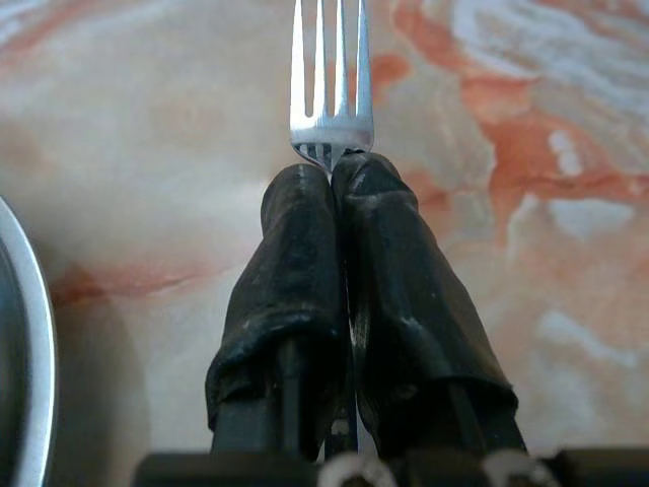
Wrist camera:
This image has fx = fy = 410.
**Guess how far point 593,145 is from the lens. Report lengths in cm. Number only.**
17.3

**Compute the depth of point 240,55 in camera coordinates. Report lengths in cm. Number only.**
18.6

**Compute the depth of point 164,448 in camera coordinates. Report lengths in cm. Number only.**
10.2

**the depth at point 84,392, in cm? Number only.**
10.8

**Give me the depth of point 231,39. Report lengths in cm. Number only.**
19.2

**How much distance separates the camera from point 511,149, in cm? Number only.**
16.7

**the depth at point 490,78, in cm? Number only.**
19.1

